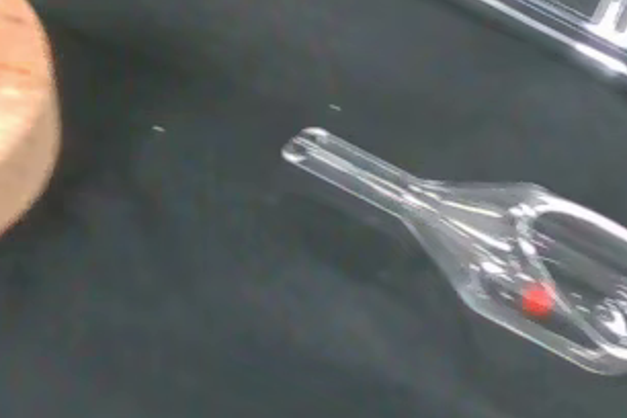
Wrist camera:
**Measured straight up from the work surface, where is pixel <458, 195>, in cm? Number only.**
1.9

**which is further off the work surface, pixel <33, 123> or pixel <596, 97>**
pixel <33, 123>

